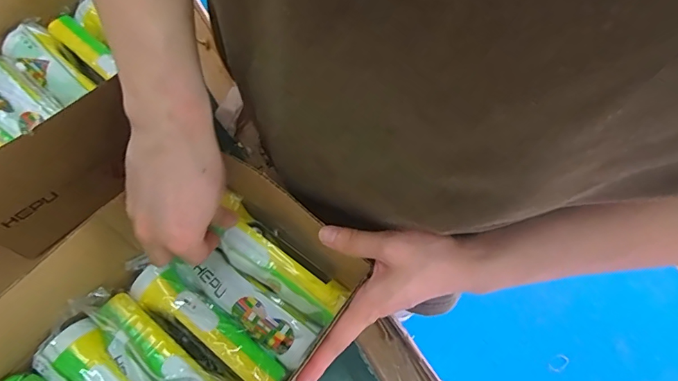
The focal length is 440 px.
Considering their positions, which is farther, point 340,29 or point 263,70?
point 263,70

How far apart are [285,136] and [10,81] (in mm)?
344

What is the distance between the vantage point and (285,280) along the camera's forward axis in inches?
15.05

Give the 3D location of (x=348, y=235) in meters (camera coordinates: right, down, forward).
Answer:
(0.007, 0.034, 0.338)

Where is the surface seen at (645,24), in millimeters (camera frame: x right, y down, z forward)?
(86, -47, 125)

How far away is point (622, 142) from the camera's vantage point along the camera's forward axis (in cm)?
16.9

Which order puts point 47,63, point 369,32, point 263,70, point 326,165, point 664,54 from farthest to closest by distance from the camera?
point 47,63 > point 326,165 > point 263,70 > point 369,32 > point 664,54

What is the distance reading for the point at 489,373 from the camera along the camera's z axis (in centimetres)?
119.1

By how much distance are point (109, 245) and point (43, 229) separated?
0.507 ft

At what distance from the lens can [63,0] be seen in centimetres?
50.8

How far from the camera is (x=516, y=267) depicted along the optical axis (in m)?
0.312

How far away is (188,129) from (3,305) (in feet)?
0.618

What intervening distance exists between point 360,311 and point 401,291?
0.110ft

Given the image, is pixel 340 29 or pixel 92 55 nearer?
pixel 340 29

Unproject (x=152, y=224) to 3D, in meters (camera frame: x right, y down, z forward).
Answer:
(-0.132, 0.024, 0.316)

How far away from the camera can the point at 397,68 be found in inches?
7.64

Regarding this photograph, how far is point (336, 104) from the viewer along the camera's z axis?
23.8cm

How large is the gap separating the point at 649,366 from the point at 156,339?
1.349 meters

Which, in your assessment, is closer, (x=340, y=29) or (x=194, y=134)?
(x=340, y=29)

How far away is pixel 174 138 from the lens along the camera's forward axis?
0.295 metres

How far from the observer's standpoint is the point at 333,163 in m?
0.285

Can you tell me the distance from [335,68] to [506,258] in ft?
0.613

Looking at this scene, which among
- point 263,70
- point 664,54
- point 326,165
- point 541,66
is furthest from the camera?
point 326,165
